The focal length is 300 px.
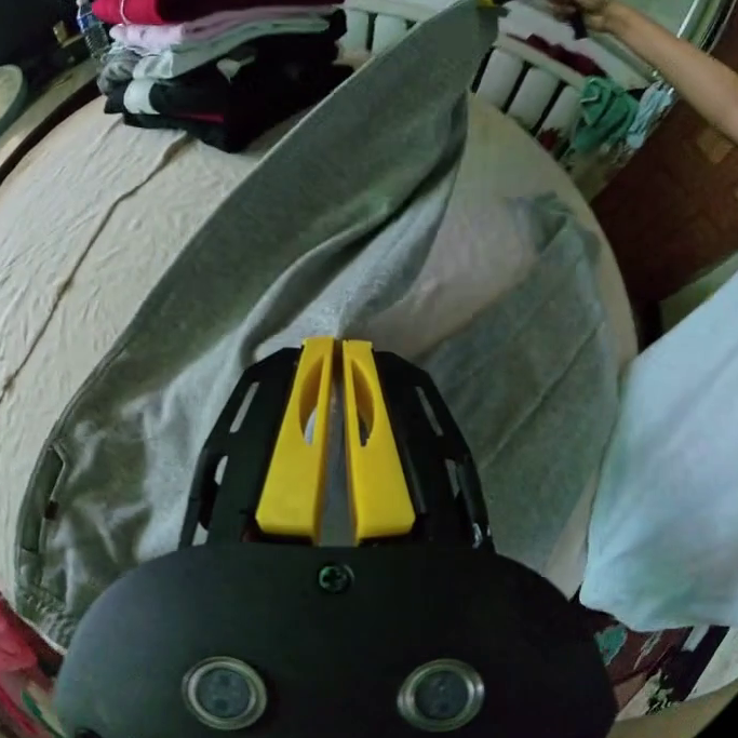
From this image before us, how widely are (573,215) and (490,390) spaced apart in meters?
0.336

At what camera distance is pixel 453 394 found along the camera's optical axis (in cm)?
28.4

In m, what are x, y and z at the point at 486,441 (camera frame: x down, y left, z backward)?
(0.071, -0.114, -0.282)

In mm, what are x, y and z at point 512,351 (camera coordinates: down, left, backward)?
(-16, -154, -306)

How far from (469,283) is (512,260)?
0.253 ft

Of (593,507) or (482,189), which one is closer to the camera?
(593,507)

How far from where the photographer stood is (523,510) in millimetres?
274

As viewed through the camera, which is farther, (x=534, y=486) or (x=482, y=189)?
(x=482, y=189)

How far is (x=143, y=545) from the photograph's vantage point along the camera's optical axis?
0.720ft

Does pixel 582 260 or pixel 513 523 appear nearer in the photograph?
pixel 513 523

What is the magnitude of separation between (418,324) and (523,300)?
0.136 m

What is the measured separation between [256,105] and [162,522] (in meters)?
0.529

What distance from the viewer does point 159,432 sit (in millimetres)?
251

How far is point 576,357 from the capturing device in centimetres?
32.9

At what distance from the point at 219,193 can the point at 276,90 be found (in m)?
0.191

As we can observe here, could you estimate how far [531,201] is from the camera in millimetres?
373

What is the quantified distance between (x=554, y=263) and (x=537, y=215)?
0.279 ft

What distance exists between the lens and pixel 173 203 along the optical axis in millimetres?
305

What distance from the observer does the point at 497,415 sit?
0.948 feet

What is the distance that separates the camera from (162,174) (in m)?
0.314

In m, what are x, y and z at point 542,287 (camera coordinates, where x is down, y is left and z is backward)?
(-0.093, -0.212, -0.328)
